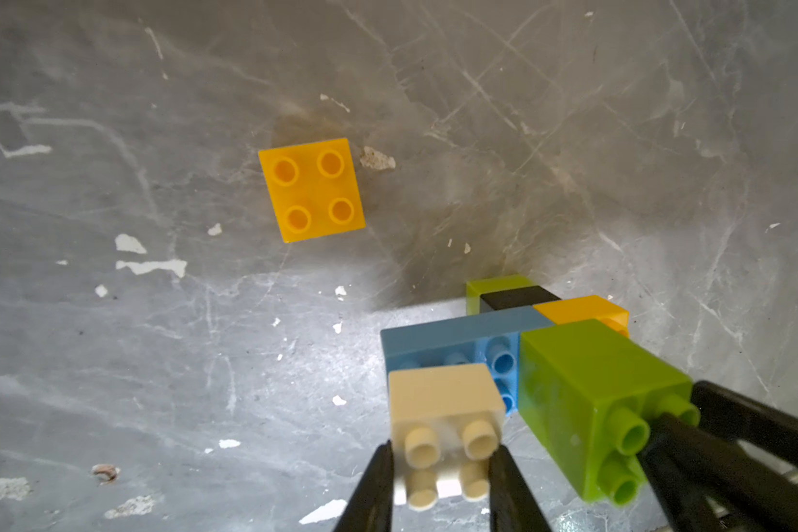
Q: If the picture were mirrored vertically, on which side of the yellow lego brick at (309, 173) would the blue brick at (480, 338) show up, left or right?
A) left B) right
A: B
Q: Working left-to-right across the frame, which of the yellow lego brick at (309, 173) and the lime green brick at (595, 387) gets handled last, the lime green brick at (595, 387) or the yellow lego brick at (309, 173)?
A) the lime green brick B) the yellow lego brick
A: A
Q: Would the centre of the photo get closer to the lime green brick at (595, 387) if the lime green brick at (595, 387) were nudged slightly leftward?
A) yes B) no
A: A
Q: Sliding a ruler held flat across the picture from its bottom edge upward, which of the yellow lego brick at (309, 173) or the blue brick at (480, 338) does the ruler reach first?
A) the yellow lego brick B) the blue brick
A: B
